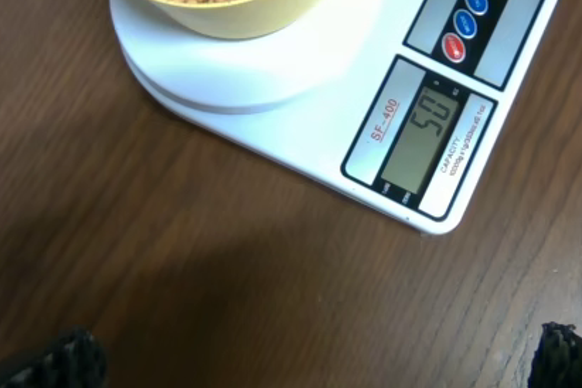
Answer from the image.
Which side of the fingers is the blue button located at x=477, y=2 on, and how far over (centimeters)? right by 8.0 cm
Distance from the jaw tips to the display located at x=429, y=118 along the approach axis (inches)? around 5.8 in
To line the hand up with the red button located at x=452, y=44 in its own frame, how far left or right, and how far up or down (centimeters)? right by 6.6 cm; up by 3.9 cm
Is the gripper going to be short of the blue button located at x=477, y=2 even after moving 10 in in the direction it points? no
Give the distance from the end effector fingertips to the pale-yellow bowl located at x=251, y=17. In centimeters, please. around 15.0 cm
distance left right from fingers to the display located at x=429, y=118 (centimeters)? right by 5.3 cm
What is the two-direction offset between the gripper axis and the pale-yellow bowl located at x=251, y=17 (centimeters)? left by 2.9 cm; up by 5.4 cm
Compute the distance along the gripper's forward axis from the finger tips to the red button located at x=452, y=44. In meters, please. around 0.170 m
